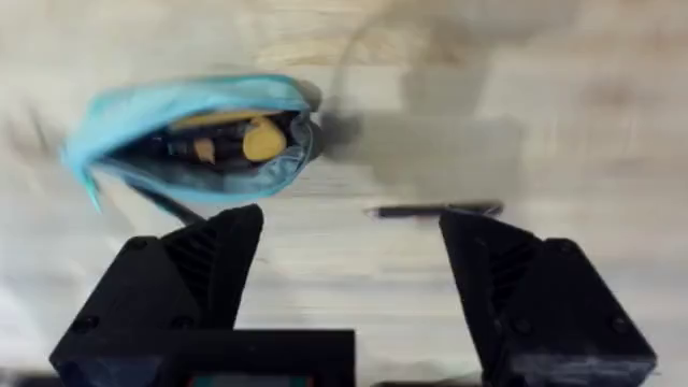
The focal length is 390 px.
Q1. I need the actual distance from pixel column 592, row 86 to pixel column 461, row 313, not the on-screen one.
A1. roughly 27.2 cm

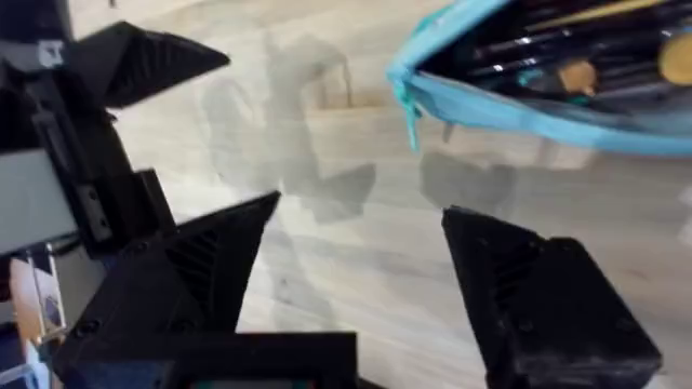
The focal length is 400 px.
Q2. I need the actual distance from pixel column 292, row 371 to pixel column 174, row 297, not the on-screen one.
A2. roughly 5.0 cm

